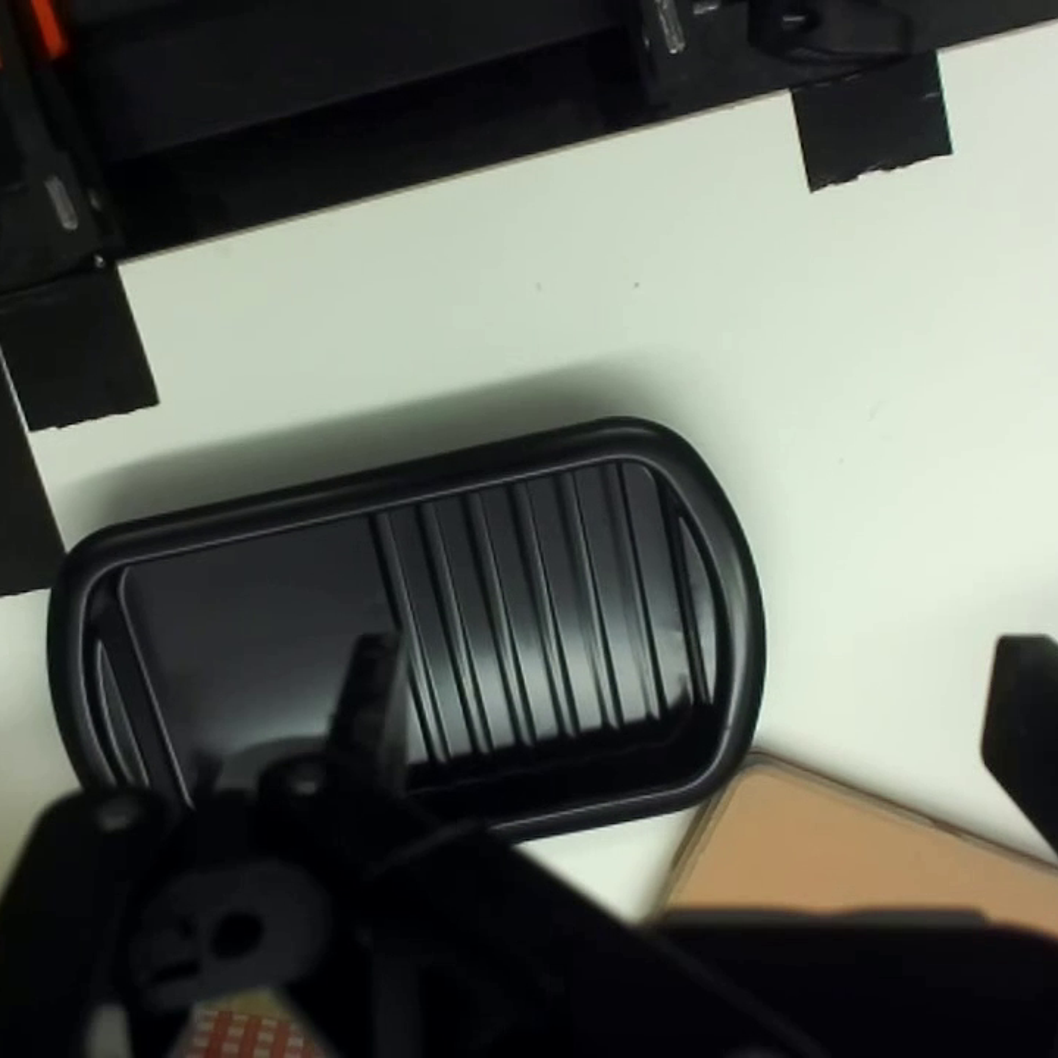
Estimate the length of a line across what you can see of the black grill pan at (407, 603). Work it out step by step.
Actual size: about 25.6 cm
Edge pixels: (60, 732), (760, 592)
Apparent size = sqrt((760 - 60)^2 + (732 - 592)^2) = 714 px
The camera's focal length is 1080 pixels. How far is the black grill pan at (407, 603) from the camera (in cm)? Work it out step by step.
Depth = focal length * actual size / apparent size = 1080 * 25.6 / 714 = 38.7 cm
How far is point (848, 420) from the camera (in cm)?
39.5
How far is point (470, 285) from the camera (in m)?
0.381
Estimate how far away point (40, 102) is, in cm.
36.8
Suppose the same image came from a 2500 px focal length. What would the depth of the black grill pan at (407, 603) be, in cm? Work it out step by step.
Depth = focal length * actual size / apparent size = 2500 * 25.6 / 714 = 89.6 cm
